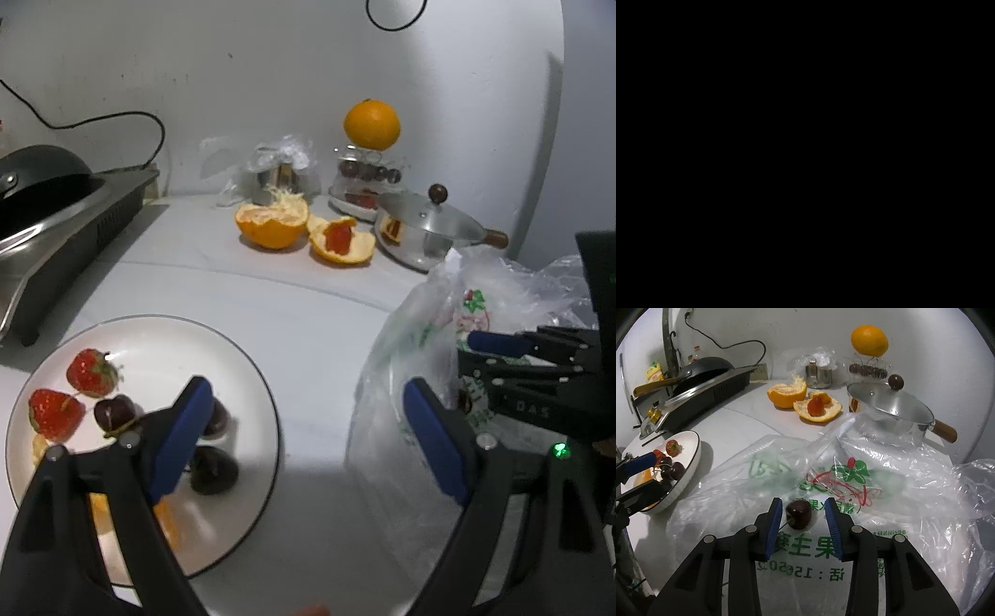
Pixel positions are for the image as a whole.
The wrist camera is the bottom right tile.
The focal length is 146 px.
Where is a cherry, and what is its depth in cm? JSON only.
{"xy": [798, 514], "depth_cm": 12.1}
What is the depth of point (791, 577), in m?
0.100
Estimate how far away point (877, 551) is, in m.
0.062
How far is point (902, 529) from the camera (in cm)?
11.7
